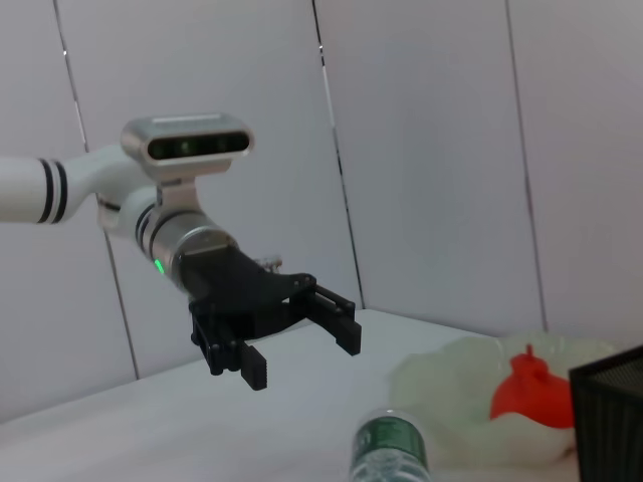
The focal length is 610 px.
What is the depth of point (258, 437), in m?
0.643
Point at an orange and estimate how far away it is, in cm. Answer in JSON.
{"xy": [524, 394], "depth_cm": 50.8}
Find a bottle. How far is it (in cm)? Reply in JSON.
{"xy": [390, 452], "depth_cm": 43.6}
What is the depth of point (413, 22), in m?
0.839
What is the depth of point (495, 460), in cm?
49.0
